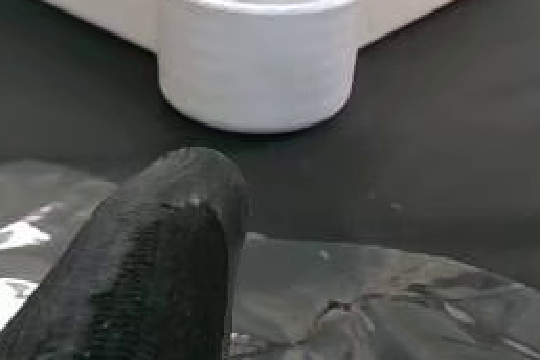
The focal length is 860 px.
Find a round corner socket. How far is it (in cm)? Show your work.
Location: (254, 61)
Endpoints: (159, 41), (356, 53)
Apparent span = √((356 - 159)² + (53 - 41)²) = 197 px
True span ≈ 5.2 cm
Depth = focal length × true span / apparent span = 860 × 5.2 / 197 = 22.7 cm
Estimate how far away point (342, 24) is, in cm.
22.6
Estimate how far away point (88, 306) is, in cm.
6.7
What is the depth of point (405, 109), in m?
0.26
